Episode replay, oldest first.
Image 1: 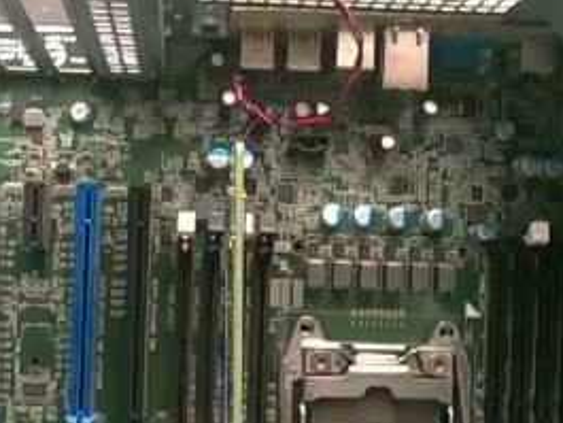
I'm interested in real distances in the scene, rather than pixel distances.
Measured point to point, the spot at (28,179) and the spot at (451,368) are 0.183 m apart.
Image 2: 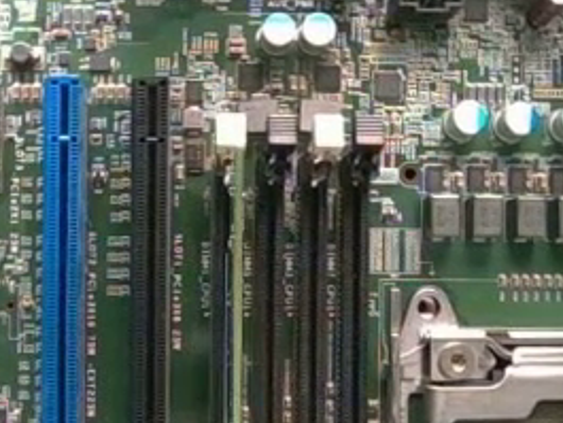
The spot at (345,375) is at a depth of 0.203 m.
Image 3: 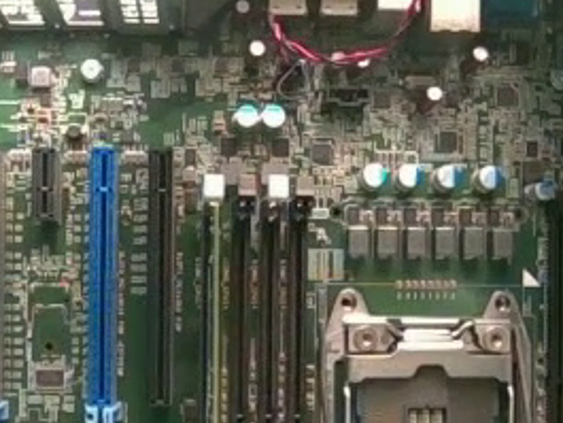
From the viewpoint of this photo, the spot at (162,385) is 0.292 m away.
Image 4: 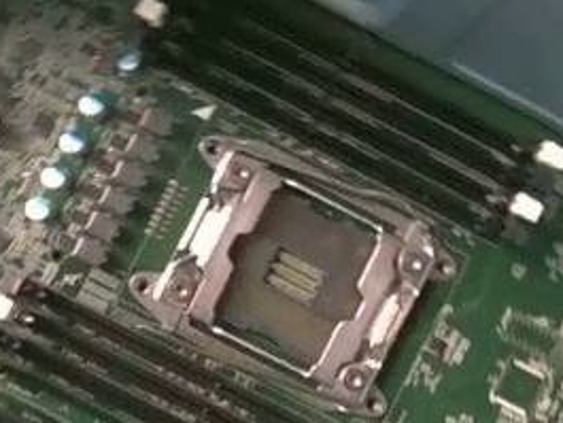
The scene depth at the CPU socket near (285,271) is 0.307 m.
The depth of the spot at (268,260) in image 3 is 0.304 m.
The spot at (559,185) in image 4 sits 0.323 m from the camera.
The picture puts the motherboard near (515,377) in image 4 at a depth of 0.315 m.
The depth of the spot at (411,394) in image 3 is 0.304 m.
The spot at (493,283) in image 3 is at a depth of 0.315 m.
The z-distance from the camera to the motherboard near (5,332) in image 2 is 0.197 m.
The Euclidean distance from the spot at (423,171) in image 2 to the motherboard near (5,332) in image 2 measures 0.110 m.
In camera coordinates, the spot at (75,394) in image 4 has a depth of 0.294 m.
